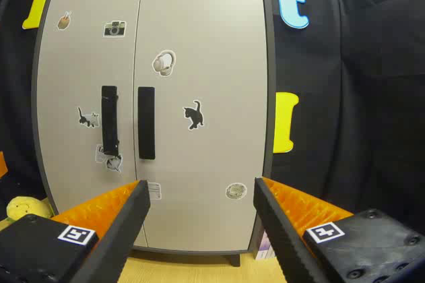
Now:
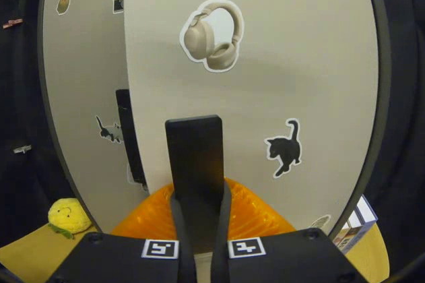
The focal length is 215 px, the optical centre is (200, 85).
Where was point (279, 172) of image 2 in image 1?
[190, 124]
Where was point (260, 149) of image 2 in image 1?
[180, 109]
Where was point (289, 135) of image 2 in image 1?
[193, 105]
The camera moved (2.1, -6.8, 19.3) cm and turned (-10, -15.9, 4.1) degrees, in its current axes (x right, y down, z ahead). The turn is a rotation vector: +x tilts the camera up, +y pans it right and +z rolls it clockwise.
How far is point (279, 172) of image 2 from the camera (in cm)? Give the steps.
Same point in image 1: (190, 124)
Lens distortion: too large to triangulate
Estimated depth ≈ 14.6 cm
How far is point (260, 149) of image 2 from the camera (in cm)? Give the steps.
Same point in image 1: (180, 109)
Lens distortion: too large to triangulate
Estimated depth ≈ 14.2 cm
